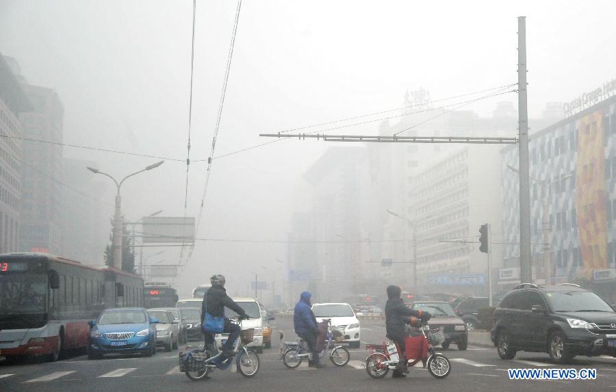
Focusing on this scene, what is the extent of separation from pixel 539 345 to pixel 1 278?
563 inches

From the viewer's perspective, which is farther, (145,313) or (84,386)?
(145,313)

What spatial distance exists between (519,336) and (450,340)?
6.08 metres

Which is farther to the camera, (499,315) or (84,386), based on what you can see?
(499,315)

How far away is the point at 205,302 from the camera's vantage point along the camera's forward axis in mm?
15195

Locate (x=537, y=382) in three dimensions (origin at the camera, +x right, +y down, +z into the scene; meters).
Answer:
(3.54, 2.87, 13.99)

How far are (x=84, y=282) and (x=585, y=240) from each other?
188ft

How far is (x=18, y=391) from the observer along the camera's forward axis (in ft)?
45.4

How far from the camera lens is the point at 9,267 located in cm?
2475

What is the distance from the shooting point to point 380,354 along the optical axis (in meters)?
14.8

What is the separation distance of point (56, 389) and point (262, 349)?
473 inches

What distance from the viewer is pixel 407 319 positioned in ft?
47.8

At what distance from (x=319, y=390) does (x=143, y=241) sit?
2274 inches

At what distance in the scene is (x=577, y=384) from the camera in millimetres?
13539

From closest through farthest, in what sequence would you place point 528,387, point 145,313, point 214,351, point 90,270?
point 528,387 < point 214,351 < point 145,313 < point 90,270

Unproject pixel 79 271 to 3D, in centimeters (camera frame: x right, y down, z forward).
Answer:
(-745, 248, 2964)

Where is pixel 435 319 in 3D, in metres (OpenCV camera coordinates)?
(3.70, 3.57, 26.31)

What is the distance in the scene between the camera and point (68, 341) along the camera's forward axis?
86.4 feet

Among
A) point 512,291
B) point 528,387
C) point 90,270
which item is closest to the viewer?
point 528,387

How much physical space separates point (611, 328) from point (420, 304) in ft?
35.2

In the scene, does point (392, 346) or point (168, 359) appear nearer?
point (392, 346)

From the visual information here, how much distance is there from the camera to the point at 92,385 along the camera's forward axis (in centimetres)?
1470

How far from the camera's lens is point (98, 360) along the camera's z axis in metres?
23.9
